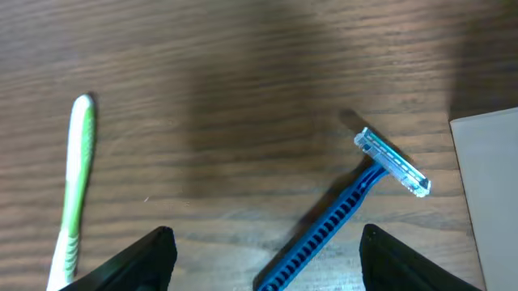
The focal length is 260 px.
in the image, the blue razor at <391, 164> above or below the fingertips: above
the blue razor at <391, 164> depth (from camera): 0.13 m
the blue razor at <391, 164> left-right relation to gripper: right
